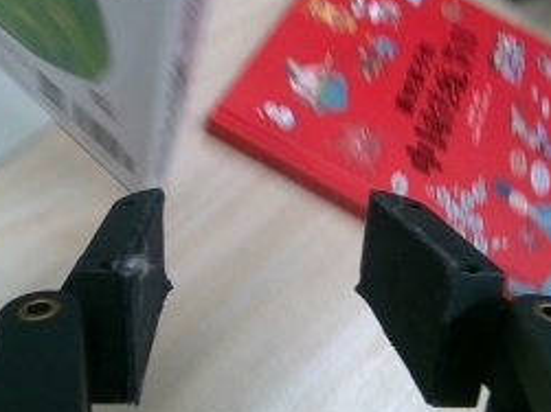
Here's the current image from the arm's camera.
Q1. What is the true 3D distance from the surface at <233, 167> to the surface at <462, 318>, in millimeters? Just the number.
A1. 141

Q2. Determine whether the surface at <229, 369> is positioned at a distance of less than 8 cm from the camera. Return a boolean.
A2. false

